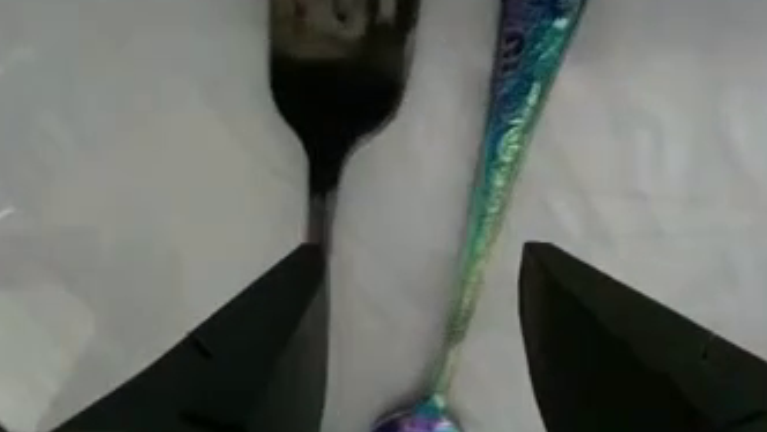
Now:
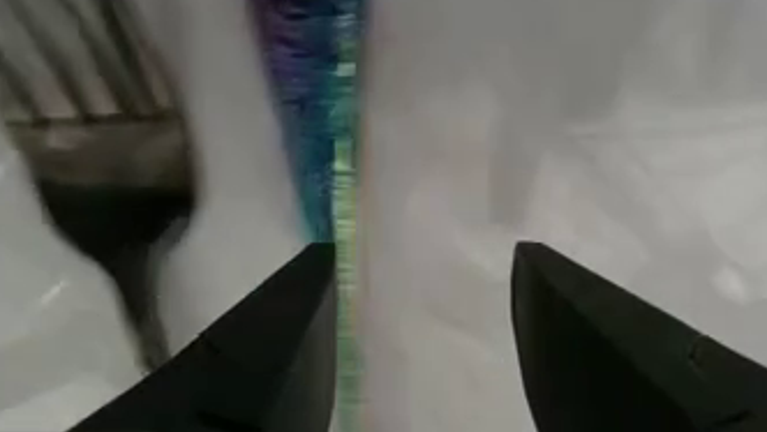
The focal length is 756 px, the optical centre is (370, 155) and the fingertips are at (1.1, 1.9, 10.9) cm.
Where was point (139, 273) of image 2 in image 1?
[335, 161]
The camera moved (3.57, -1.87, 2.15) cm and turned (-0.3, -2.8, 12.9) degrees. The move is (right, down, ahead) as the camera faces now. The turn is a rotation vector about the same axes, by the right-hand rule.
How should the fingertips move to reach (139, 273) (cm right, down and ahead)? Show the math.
Same point in image 1: (335, 161)
Lens distortion: small
Corrected for the turn = (335, 161) rotated by (0.3, 2.8, -12.9) degrees = (373, 161)
Shift in x = 373 − 139 = 234 px
Pixels from centre = 373 − 370 = 3 px
Depth = (focal length × move right − pixels from centre × move ahead) / shift = (756 × 3.57 − 3 × 2.15) / 234 = (2698.92 − 6.45) / 234 = 2692.47 / 234 = 11.5 cm
Right of the camera = (x − centre x) × depth / focal length = (139 − 370) × 11.5 / 756 = -3.5 cm
Down from the camera = (y − centre y) × depth / focal length = (273 − 155) × 11.5 / 756 = 1.8 cm
Offset = (right, down, depth) − fingertips = (-3.5, 1.8, 11.5) − (1.1, 1.9, 10.9) = (-4.6, -0.1, 0.6) cm
Would closing now pinch that exact spot? maybe
